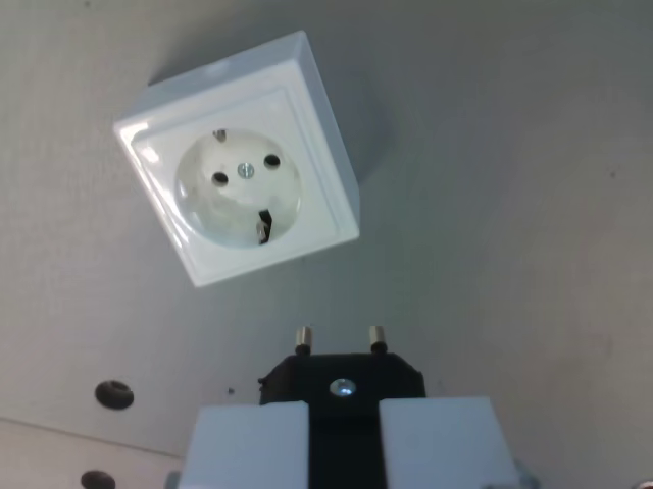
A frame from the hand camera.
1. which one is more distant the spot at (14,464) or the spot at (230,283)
the spot at (14,464)
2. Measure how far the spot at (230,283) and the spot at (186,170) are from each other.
8.4 centimeters
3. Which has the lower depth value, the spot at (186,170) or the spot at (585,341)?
the spot at (186,170)
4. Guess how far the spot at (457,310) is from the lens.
27.2 centimeters
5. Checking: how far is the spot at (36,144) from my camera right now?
23.6 centimeters
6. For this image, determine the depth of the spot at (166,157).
18.4 centimeters
